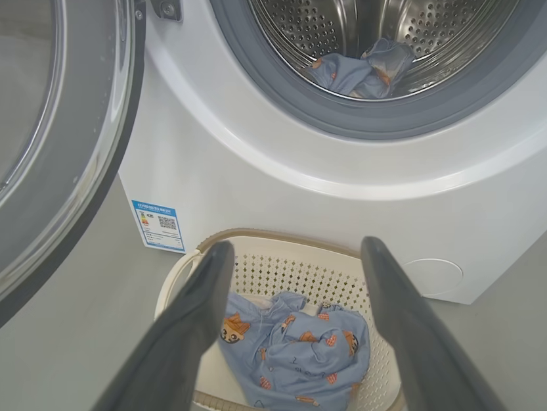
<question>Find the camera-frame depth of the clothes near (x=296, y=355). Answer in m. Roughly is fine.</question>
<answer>0.42</answer>
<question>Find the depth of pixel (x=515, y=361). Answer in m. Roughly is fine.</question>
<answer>0.48</answer>
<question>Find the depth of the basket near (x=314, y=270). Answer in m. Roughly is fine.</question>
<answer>0.48</answer>
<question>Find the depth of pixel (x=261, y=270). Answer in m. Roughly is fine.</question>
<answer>0.50</answer>
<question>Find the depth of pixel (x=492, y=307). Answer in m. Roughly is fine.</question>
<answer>0.54</answer>
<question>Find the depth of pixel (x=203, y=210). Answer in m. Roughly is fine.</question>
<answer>0.47</answer>
